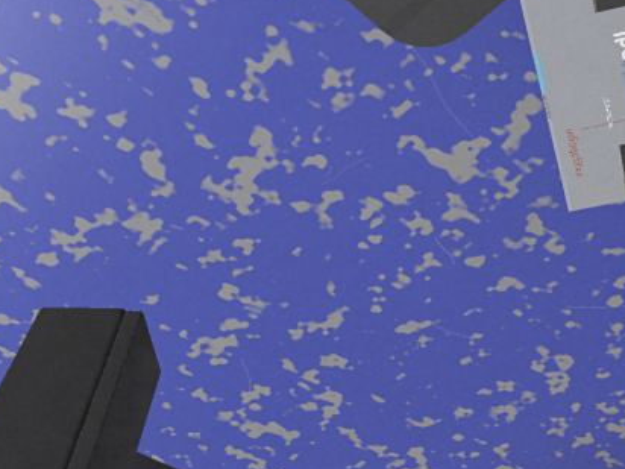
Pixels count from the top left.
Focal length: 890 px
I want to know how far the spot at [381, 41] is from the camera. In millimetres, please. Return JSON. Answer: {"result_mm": 259}
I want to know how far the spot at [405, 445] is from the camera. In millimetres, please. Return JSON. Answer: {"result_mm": 396}
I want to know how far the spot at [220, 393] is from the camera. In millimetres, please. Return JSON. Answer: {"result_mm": 382}
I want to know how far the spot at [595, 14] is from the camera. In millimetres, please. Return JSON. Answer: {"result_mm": 175}
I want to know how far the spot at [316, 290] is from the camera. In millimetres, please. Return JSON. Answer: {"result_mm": 334}
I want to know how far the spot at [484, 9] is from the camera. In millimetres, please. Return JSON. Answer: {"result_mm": 247}
